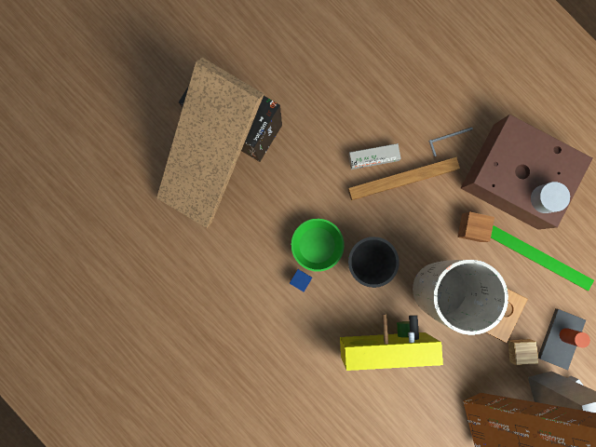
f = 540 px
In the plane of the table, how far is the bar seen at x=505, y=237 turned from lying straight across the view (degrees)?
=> 29°
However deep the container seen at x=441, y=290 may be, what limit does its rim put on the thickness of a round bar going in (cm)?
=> 8.7 centimeters
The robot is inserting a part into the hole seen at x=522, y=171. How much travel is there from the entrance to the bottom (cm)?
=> 1.3 centimeters
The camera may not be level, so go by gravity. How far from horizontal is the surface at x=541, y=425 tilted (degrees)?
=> 64°
